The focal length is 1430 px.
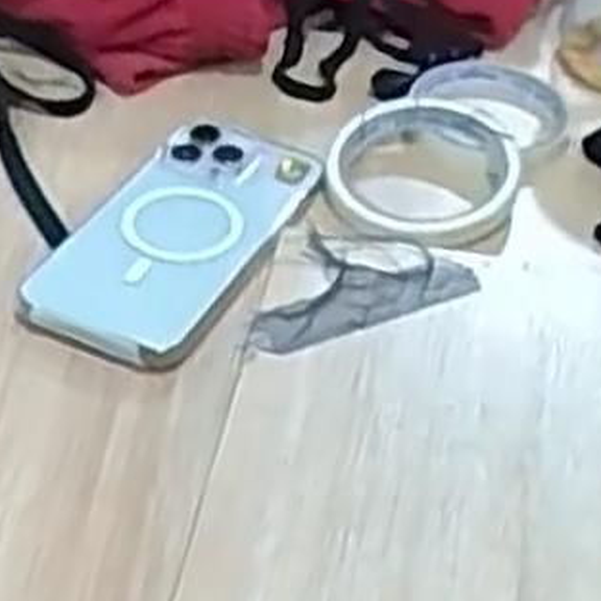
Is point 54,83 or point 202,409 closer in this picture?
point 202,409

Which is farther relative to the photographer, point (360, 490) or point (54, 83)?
point (54, 83)

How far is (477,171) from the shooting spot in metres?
0.720

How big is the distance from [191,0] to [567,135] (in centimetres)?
21.4

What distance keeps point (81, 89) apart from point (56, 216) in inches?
4.60

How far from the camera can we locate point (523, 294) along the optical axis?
1.952 ft

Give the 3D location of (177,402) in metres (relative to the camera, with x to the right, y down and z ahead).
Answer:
(-0.049, 0.041, 0.593)

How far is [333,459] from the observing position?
51.9cm

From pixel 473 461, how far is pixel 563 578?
2.05 inches

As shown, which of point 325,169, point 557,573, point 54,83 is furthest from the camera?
point 54,83

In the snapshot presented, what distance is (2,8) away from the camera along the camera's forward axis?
0.757 metres

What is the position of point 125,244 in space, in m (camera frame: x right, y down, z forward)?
(-0.077, -0.025, 0.644)

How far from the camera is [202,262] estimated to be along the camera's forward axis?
642 millimetres

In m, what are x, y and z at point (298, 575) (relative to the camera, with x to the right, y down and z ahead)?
(0.000, 0.091, 0.487)

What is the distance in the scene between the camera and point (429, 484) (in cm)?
50.7

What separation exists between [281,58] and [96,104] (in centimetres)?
10.3

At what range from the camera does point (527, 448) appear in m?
0.531

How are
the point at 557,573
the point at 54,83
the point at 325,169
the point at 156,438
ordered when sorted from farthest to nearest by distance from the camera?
the point at 54,83 → the point at 325,169 → the point at 156,438 → the point at 557,573

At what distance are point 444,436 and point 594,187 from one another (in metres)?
0.237

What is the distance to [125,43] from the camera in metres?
0.750

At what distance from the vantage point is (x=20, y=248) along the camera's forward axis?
2.158ft

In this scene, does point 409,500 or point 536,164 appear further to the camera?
point 536,164

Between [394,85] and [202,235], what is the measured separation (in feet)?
0.534
